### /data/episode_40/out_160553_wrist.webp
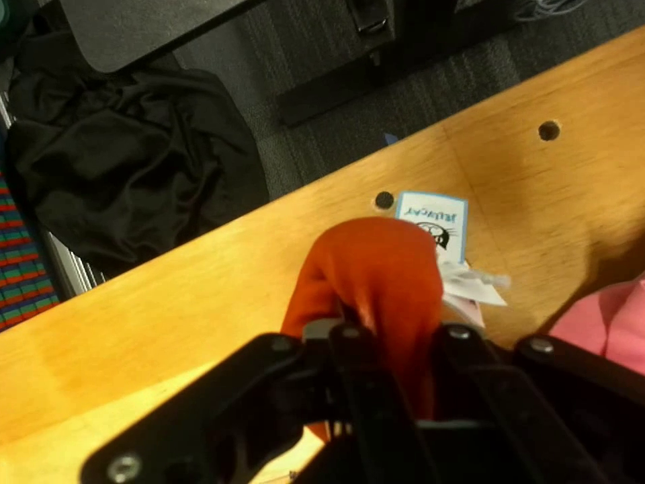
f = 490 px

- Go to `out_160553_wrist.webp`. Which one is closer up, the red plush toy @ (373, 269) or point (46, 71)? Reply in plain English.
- It's the red plush toy @ (373, 269).
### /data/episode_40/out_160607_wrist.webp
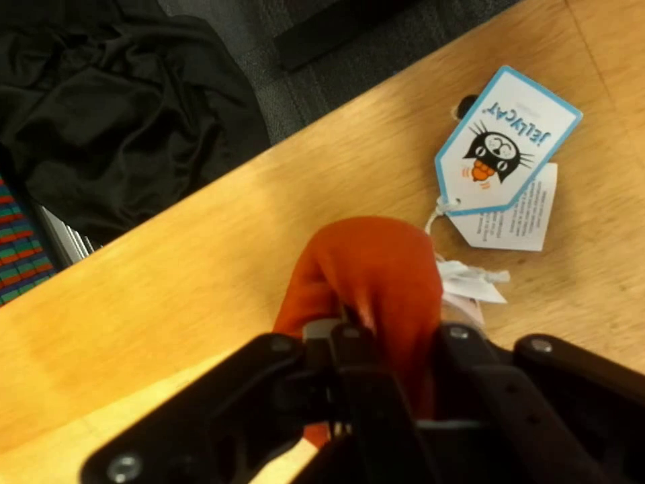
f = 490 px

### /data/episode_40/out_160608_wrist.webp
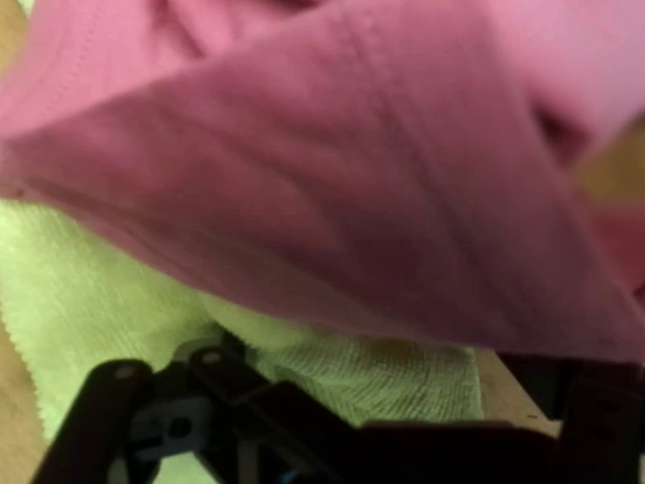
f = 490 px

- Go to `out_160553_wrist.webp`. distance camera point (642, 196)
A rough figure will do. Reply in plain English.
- I'd say 23cm.
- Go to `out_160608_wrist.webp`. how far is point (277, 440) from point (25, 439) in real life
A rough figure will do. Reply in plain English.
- It's about 11cm.
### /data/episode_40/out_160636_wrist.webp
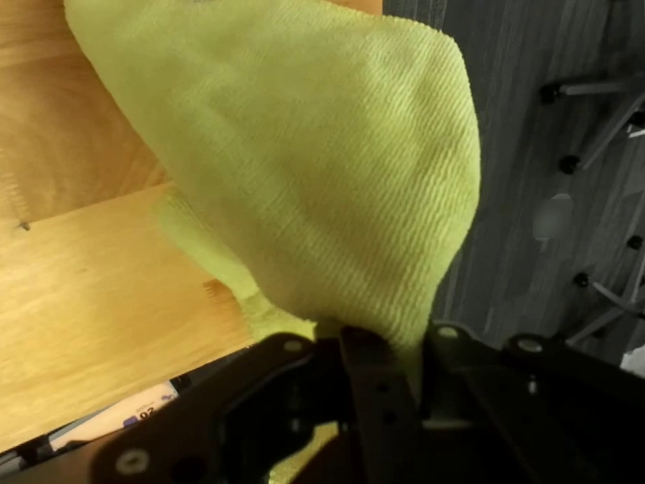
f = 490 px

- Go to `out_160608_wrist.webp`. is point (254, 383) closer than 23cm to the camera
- yep
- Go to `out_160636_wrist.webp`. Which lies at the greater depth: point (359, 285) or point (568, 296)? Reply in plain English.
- It would be point (568, 296).
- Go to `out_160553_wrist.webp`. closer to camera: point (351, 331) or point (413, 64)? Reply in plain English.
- The closer one is point (351, 331).
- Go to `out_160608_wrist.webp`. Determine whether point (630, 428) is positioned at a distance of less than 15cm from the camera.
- yep
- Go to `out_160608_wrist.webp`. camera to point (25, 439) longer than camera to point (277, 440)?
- yep
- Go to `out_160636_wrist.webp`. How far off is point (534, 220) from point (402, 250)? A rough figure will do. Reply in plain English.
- That's roughly 210cm.
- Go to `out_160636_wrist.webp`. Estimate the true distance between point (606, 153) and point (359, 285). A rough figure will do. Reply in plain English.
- I'd say 231cm.
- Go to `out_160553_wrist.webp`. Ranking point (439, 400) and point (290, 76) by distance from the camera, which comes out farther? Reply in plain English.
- Point (290, 76) is more distant.
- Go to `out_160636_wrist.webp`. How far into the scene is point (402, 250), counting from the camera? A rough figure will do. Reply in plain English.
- Roughly 13cm from the viewpoint.
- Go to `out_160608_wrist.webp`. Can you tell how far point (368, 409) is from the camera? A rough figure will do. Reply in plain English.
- Estimated at 14cm.
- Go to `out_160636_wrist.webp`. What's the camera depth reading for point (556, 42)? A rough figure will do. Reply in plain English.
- Its depth is about 167cm.
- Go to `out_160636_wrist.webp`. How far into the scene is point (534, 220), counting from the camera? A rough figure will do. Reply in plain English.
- Its depth is about 206cm.
